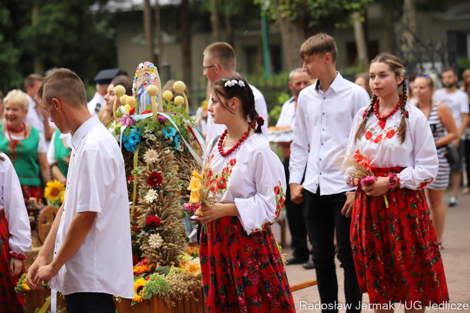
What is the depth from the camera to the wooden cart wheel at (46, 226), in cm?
1235.9
